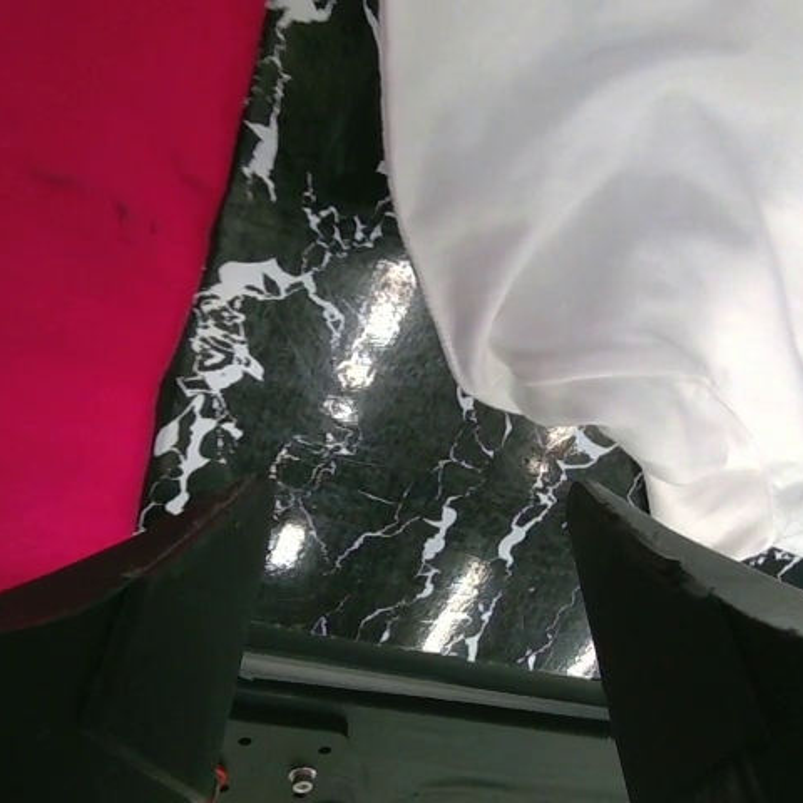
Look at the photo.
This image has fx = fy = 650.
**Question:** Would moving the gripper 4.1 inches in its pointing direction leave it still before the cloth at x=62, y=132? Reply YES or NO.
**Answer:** NO

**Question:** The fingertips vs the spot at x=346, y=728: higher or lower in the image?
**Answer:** Higher

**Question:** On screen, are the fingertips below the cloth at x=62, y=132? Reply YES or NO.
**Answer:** YES

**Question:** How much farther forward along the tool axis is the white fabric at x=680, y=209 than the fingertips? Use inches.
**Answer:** About 4.1 inches

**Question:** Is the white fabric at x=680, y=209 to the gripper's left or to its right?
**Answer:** Right

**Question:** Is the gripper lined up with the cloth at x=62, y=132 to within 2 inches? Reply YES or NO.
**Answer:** NO

